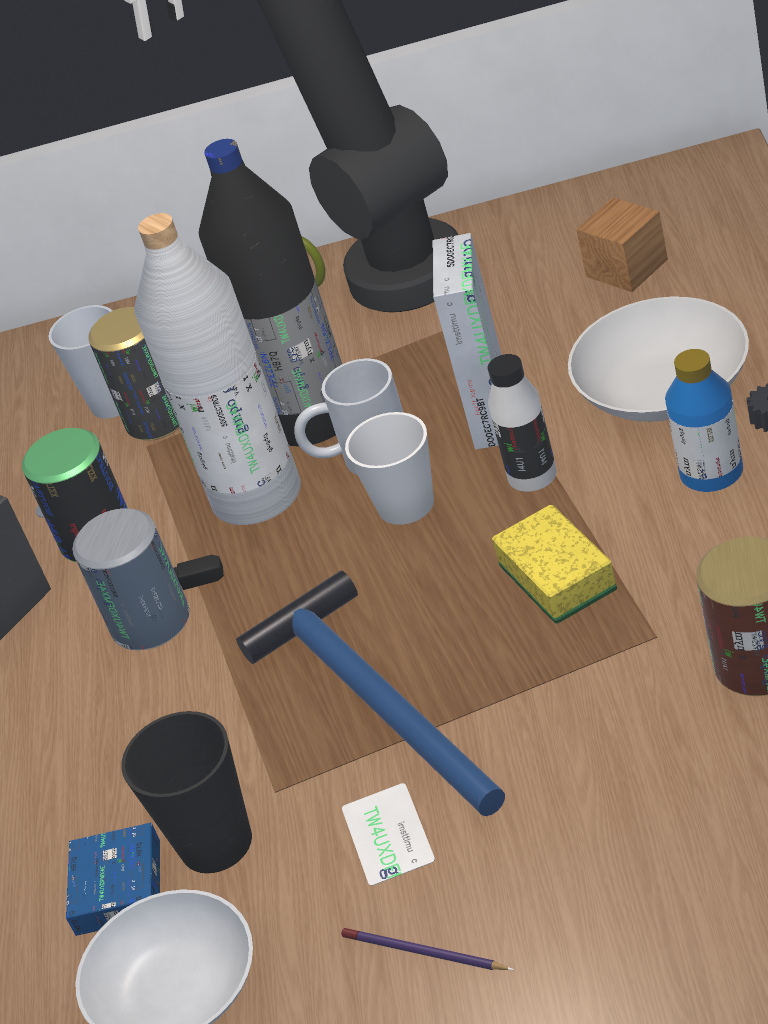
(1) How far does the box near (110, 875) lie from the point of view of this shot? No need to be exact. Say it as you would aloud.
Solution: One hundred sixty centimetres.
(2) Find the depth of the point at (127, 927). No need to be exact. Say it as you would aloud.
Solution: One hundred fifty-seven centimetres.
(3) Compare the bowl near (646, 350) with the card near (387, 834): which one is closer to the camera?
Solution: The card.
